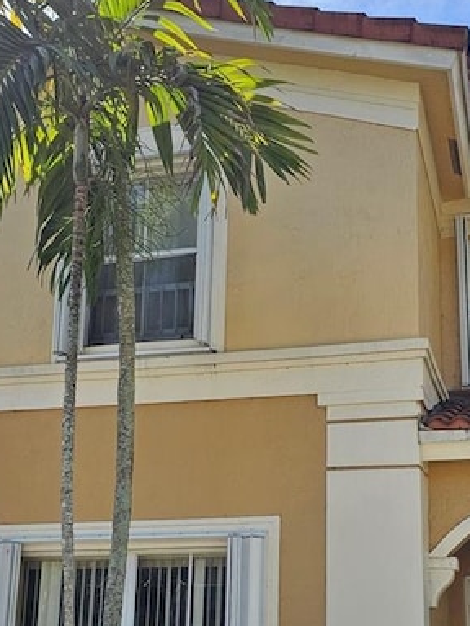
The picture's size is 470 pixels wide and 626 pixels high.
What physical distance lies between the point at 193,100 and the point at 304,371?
2.56 m

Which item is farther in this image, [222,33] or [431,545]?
[222,33]

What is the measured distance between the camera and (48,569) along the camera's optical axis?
8330mm

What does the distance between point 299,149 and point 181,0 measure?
232 centimetres

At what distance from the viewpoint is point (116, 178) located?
23.1 feet

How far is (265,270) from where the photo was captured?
852cm

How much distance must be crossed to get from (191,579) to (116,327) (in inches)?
105

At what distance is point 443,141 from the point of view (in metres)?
9.42

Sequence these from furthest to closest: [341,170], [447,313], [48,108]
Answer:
[447,313] → [341,170] → [48,108]

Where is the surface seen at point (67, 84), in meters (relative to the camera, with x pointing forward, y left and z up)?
(6.86, 1.21, 1.63)

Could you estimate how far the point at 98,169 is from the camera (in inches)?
290

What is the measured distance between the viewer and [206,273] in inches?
337

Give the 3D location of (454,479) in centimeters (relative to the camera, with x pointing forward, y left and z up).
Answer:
(761, -191, -145)

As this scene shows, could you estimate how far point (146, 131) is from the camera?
9512 millimetres

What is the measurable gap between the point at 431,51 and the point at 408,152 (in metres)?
0.87

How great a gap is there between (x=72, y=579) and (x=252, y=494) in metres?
2.04

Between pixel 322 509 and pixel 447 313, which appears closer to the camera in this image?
pixel 322 509

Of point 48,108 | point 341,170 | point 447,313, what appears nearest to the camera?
point 48,108

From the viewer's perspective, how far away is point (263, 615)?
730cm

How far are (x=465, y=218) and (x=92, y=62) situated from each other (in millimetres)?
5253

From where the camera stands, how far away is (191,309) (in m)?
8.79

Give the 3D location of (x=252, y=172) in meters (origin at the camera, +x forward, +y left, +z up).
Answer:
(8.35, -0.16, 1.24)
